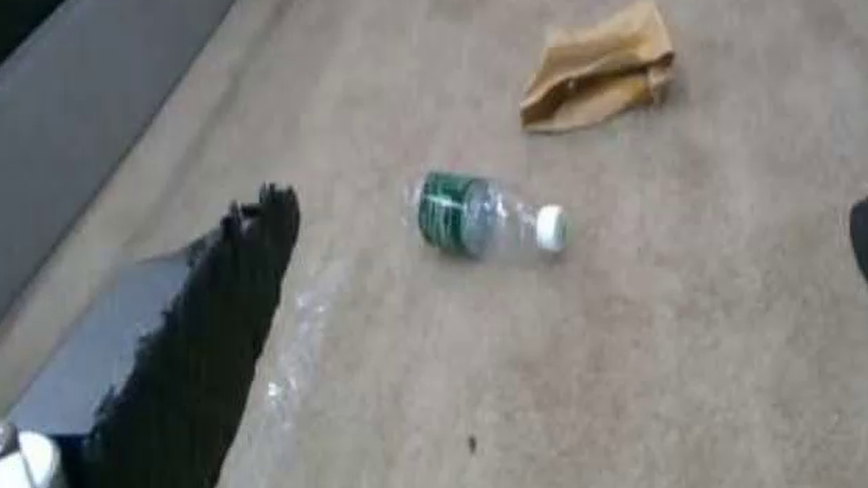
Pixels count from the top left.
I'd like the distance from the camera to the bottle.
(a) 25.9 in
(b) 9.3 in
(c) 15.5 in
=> (a) 25.9 in
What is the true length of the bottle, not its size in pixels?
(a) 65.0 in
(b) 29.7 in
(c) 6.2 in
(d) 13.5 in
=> (c) 6.2 in
